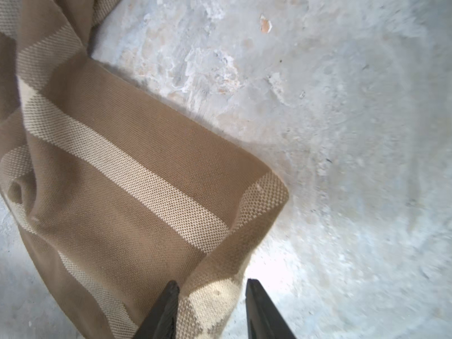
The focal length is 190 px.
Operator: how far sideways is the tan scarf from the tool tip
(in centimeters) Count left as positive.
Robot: 7.2
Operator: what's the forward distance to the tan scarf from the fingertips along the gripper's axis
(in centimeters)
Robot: 8.5
